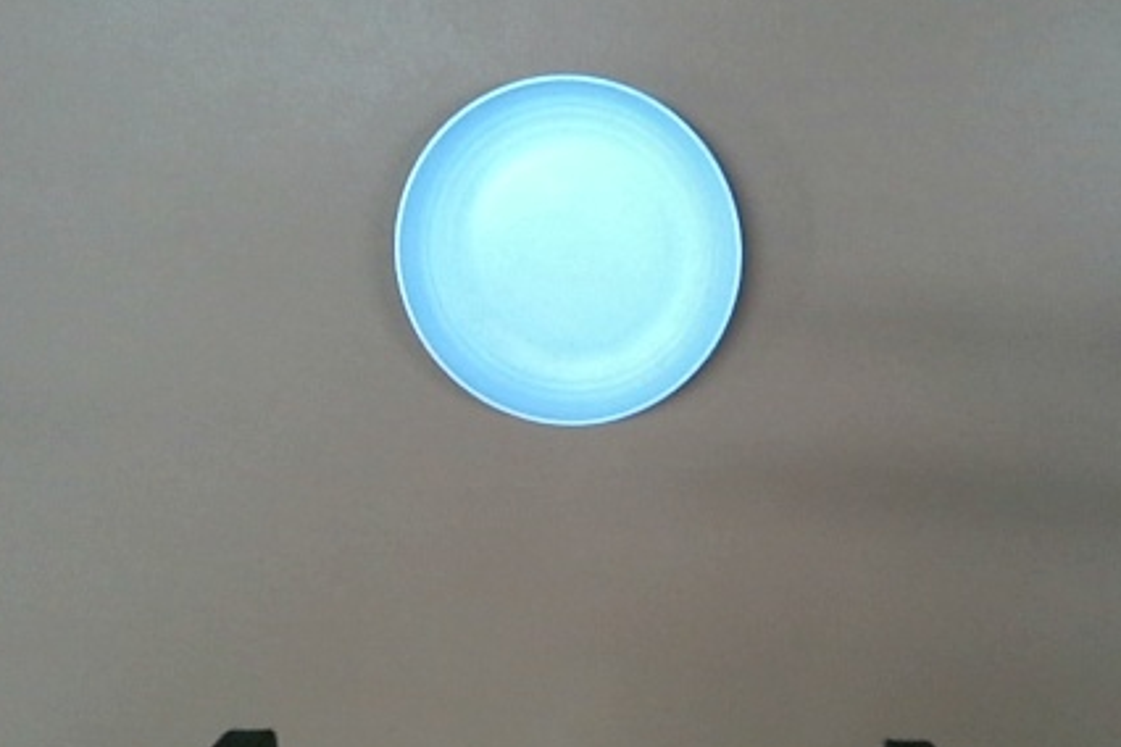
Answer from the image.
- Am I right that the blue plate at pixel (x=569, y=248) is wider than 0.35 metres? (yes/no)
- No.
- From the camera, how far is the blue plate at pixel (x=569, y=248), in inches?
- 23.6 inches.
